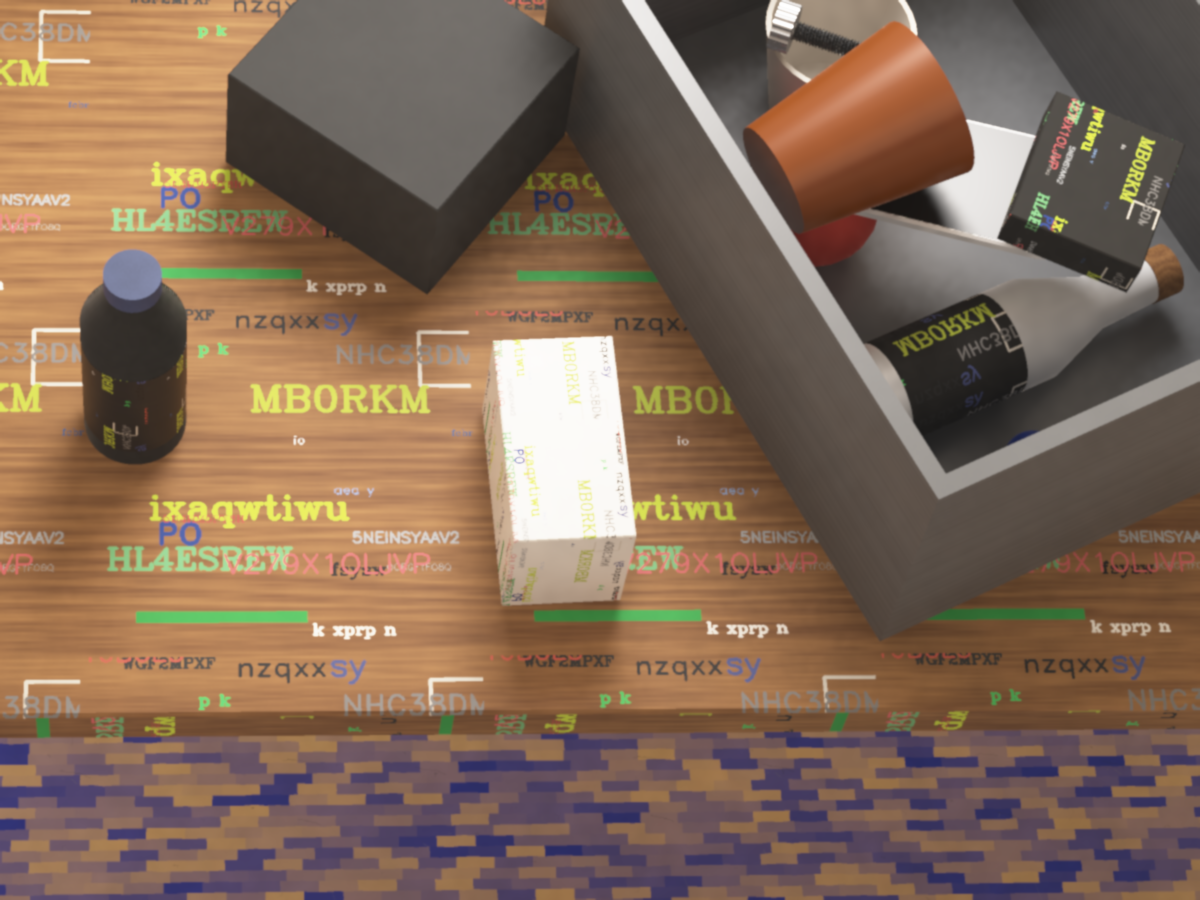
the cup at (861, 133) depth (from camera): 1.87 m
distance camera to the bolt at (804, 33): 2.00 m
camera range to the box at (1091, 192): 1.92 m
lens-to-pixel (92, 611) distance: 1.90 m
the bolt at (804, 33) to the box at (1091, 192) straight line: 0.20 m
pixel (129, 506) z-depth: 1.93 m
